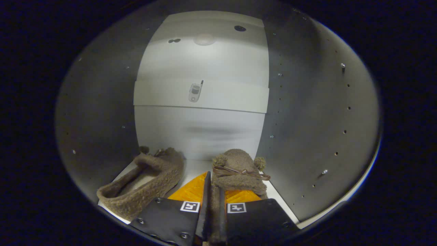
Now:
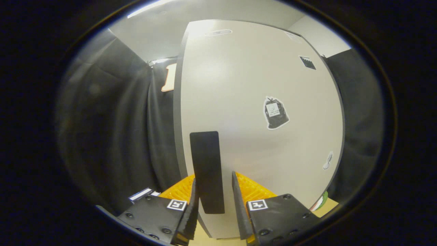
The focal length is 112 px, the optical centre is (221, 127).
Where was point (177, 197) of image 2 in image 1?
on the gripper
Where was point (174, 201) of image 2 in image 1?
on the gripper
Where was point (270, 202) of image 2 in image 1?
on the gripper
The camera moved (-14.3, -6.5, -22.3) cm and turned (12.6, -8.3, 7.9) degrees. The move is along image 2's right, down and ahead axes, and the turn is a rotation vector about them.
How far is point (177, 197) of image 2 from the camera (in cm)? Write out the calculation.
In image 1: it moves with the camera, so can't triangulate
Estimated depth: about 7.8 cm
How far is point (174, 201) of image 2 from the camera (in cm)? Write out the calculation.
In image 1: it moves with the camera, so can't triangulate
Estimated depth: about 6.4 cm
